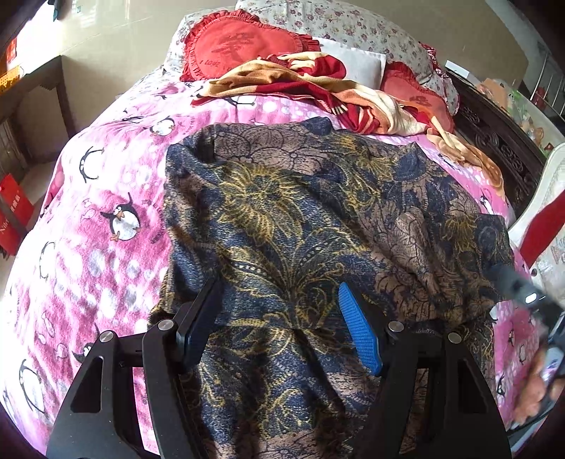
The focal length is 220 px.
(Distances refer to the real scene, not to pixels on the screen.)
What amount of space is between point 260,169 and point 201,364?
163 mm

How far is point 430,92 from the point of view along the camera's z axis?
2.057ft

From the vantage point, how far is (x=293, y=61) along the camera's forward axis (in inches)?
11.76

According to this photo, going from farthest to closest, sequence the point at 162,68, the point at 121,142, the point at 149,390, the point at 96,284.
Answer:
the point at 162,68
the point at 121,142
the point at 96,284
the point at 149,390

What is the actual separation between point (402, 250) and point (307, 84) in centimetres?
25.7

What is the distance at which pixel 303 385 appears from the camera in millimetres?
120

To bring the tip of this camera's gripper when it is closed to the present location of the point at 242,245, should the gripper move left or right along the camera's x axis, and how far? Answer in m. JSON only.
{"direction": "left", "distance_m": 0.029}

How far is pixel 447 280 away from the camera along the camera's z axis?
7.09 inches

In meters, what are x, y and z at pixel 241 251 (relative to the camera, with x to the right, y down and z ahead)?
(-0.029, 0.016, 0.166)

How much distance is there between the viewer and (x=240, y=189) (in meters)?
0.179

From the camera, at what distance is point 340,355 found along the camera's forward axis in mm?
137

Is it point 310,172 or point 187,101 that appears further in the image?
point 187,101

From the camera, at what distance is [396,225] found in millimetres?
205

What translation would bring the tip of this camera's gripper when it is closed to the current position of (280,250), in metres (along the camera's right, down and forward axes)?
(0.001, -0.019, 0.047)

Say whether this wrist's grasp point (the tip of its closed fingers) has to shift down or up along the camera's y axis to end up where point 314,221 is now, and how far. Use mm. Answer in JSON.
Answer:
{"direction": "up", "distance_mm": 43}

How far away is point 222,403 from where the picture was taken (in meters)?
0.104

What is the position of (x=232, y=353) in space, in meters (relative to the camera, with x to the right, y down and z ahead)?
(-0.031, 0.082, 0.127)

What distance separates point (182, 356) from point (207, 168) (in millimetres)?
153

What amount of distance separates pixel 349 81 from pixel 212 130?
289 mm

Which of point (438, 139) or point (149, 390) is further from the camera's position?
point (438, 139)

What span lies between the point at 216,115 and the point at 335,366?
29.4 cm

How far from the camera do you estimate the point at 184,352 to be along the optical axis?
6.4 centimetres

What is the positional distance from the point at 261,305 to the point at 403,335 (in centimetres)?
10.4

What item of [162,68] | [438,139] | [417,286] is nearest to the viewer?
[417,286]

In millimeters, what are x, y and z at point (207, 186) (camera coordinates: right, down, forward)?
(-63, -39, 179)

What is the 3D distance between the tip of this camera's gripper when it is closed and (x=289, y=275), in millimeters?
38

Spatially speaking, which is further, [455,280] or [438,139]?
[438,139]
